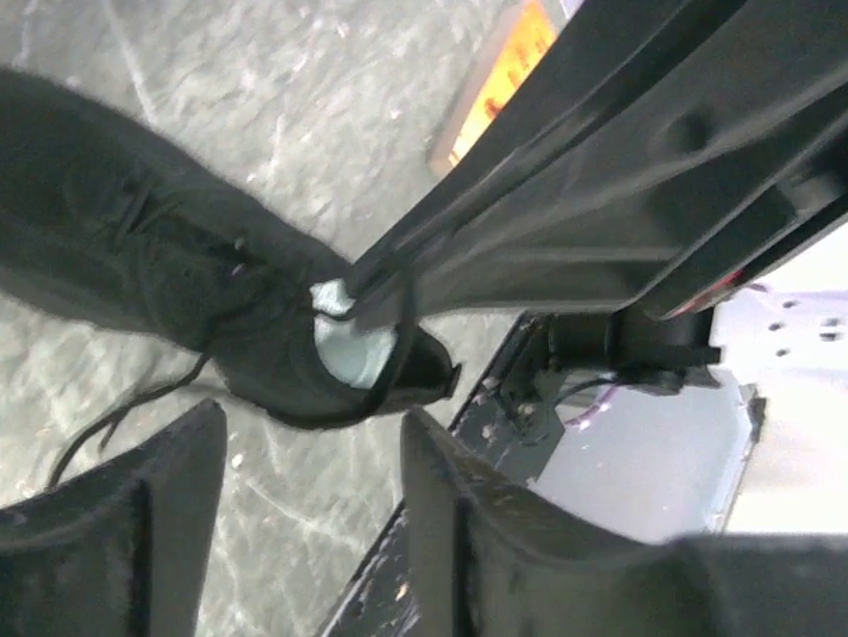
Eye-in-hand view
How far is the black sneaker laterally from where the fingertips are? [centimeters] Positive means right.
-9.5
How far must the end effector move forward until its tips are level with the black sneaker? [centimeters]
11.0
